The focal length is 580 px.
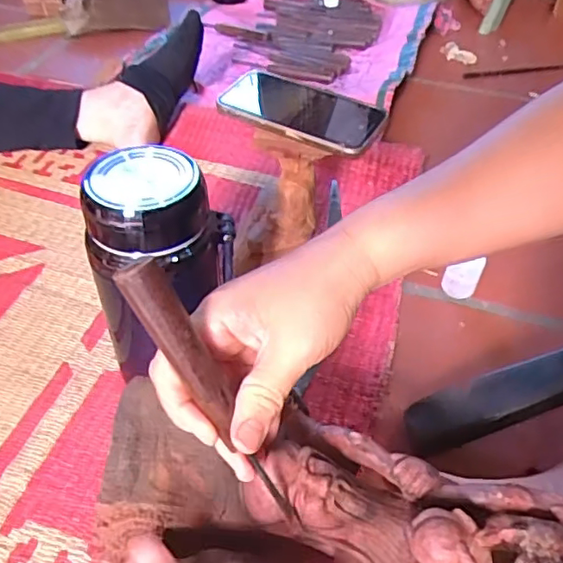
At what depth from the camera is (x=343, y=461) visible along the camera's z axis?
0.353 meters

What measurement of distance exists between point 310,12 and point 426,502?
999 millimetres

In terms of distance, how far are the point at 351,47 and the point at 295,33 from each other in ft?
0.341

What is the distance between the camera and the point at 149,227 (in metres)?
0.389

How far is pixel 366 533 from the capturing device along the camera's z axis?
314 mm

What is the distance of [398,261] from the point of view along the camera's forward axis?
295 mm

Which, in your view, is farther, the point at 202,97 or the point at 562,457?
the point at 202,97

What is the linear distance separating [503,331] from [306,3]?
83.3cm

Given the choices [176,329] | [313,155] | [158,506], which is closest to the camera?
[176,329]

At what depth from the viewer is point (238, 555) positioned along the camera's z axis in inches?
13.54

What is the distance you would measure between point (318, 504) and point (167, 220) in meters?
0.206

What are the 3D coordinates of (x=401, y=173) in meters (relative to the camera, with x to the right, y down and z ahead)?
(0.153, -0.138, 0.740)

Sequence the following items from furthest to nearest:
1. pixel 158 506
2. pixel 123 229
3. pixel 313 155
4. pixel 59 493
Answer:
pixel 313 155
pixel 59 493
pixel 123 229
pixel 158 506

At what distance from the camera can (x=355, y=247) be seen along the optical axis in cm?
28.9

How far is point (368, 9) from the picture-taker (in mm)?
1127

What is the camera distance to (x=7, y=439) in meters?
0.479

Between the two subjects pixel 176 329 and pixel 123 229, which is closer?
pixel 176 329

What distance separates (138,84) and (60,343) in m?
0.367

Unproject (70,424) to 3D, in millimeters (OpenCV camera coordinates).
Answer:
(-180, 122, 493)

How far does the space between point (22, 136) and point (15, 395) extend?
390mm

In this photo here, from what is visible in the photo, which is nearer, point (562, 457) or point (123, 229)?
point (123, 229)

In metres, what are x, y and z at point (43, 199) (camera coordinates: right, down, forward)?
(-0.286, -0.099, 0.696)

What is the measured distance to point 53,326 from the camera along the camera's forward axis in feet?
1.859
